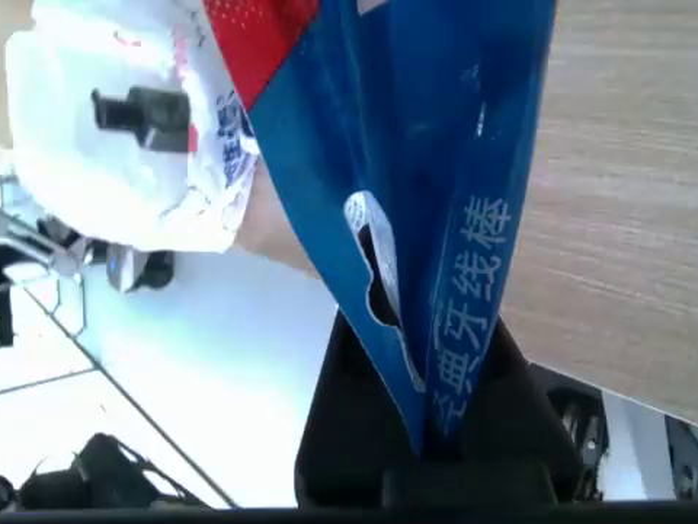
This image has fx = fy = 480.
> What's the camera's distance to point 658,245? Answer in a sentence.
The depth of point 658,245 is 0.266 meters.
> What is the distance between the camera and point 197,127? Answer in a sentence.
Relative to the camera, point 197,127 sits at a depth of 0.434 meters.
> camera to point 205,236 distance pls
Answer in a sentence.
Point 205,236 sits 0.513 meters from the camera.
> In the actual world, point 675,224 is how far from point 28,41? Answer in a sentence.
The distance from point 675,224 to point 28,41 is 0.651 meters.
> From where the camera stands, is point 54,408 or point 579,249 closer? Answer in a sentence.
Checking point 54,408 against point 579,249, the one with less depth is point 579,249.
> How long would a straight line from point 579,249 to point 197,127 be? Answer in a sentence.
The segment joining point 579,249 and point 197,127 has a length of 0.335 meters.
